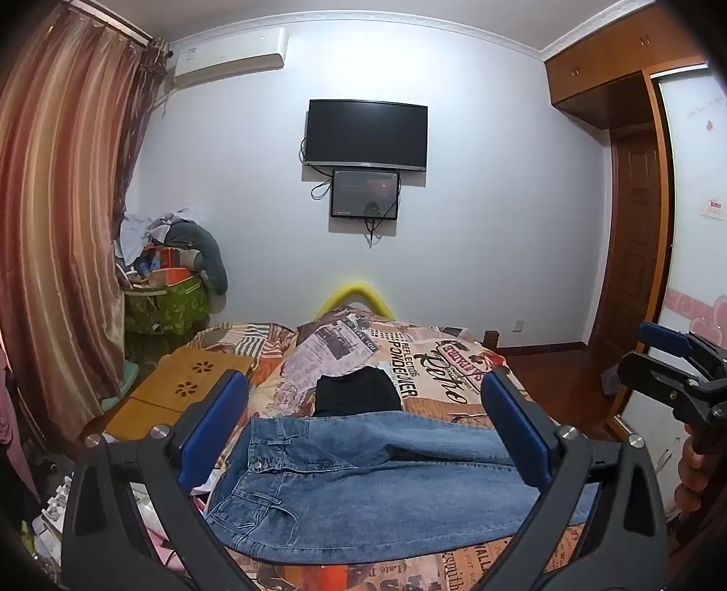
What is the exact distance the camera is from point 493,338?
1.235m

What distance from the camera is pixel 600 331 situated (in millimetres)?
1750

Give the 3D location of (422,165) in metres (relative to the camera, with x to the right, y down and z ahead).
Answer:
(0.357, -0.784, 1.536)

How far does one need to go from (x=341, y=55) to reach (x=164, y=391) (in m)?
2.064

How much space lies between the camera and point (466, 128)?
1.529 meters

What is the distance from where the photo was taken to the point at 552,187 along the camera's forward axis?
5.392ft

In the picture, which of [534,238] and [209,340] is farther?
[534,238]

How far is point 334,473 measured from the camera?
419 mm

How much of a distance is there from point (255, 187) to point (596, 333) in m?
2.919

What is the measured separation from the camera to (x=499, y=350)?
1997 millimetres

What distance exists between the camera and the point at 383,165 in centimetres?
152.6

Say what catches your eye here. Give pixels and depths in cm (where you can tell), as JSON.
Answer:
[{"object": "wardrobe", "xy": [692, 157]}, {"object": "folded black garment", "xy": [357, 393], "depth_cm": 69.1}, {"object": "wall TV", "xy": [366, 132], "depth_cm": 147.0}, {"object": "wooden lap table", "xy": [180, 387], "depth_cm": 71.1}, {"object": "patterned bedspread", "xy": [437, 364], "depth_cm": 85.8}]

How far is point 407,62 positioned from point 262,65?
97.8 cm

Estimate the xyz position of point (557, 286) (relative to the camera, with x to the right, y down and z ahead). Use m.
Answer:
(1.551, -0.068, 1.866)

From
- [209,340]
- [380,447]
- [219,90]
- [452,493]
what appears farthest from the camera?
[219,90]

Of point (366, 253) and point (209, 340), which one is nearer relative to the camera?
point (209, 340)

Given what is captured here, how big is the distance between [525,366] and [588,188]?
61.89 inches

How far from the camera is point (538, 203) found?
5.508 ft
